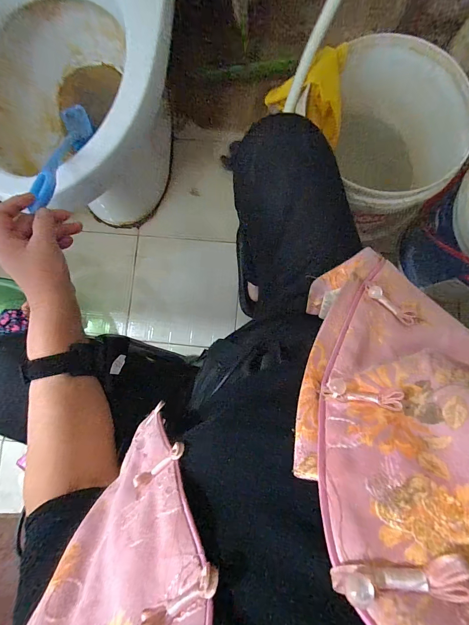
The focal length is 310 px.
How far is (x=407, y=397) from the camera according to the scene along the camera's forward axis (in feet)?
0.604

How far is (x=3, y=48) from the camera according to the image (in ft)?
1.899

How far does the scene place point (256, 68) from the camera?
2.802 feet

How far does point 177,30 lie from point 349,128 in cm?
47.5

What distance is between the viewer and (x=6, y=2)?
56.6 centimetres

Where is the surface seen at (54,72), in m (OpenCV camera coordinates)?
(-0.385, -0.514, 0.661)

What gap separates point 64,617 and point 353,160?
902mm

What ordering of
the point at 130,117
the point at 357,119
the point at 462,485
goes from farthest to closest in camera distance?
1. the point at 357,119
2. the point at 130,117
3. the point at 462,485

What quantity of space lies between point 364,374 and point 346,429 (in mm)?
45

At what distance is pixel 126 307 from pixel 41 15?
2.083 feet

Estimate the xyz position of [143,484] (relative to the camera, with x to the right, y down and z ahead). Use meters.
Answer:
(-0.065, 0.124, 0.221)

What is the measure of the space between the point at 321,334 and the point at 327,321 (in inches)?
0.46

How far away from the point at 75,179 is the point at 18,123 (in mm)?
286

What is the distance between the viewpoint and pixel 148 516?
0.643ft

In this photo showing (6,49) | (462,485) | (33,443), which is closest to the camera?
(462,485)

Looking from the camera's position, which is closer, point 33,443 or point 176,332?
point 33,443

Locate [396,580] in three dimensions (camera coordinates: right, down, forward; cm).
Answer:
(5.9, 9.8, 11.3)

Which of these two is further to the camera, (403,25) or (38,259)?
(403,25)

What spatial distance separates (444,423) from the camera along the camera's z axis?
158 mm

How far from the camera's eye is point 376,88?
0.650m

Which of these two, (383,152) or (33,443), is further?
(383,152)

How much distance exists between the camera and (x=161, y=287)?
2.828ft

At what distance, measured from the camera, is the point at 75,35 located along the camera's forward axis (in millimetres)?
661
